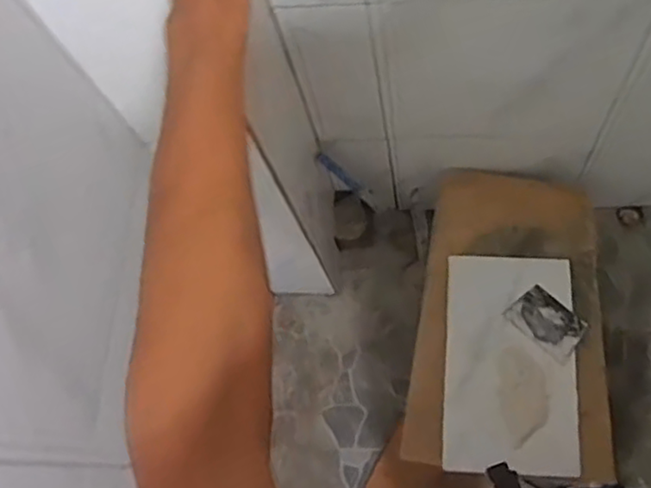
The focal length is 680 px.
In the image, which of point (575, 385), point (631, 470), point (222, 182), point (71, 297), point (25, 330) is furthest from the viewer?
point (631, 470)

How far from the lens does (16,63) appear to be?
61.8 cm

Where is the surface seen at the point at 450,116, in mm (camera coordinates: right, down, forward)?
(220, -222, 1150)

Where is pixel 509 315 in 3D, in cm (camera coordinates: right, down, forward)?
(33.3, 12.7, 118.9)

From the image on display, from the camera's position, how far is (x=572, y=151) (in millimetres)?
1185

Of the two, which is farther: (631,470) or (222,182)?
(631,470)

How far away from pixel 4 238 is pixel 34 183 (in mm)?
68

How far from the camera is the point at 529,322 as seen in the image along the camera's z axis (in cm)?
118.3

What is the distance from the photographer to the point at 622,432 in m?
1.335

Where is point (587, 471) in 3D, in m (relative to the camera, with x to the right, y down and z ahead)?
(0.437, 0.375, 1.094)

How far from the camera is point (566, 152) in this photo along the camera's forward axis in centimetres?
119.0

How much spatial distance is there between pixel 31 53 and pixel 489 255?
34.91 inches

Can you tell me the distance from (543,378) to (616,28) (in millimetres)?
590

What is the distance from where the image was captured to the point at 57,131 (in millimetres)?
675

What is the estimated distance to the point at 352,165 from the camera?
4.335 feet

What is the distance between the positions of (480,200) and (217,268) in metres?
0.987

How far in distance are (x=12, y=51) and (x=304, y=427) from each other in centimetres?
98.4

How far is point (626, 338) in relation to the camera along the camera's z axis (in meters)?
1.370

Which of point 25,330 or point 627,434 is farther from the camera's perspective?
point 627,434

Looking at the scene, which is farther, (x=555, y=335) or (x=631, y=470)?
(x=631, y=470)

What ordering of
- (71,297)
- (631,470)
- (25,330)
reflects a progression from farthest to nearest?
(631,470)
(71,297)
(25,330)

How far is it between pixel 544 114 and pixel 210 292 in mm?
927

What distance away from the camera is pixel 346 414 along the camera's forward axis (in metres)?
1.404
